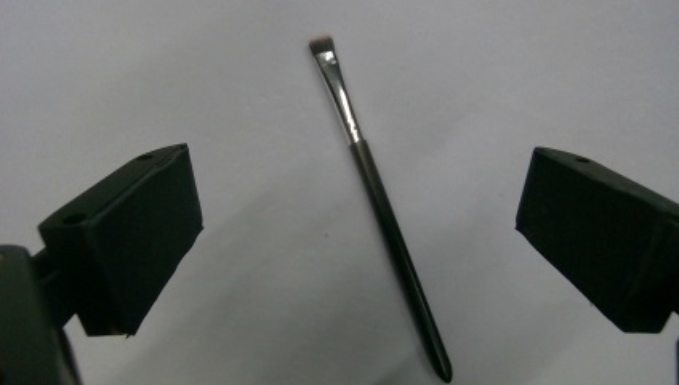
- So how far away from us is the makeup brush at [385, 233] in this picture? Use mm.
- ~143 mm
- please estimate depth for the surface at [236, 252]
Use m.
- ~0.140 m
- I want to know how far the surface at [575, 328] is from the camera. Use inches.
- ~5.7 in
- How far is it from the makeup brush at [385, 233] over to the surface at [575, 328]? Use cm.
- ~9.1 cm
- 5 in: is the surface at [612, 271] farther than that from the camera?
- Nope
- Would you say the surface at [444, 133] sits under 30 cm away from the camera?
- Yep
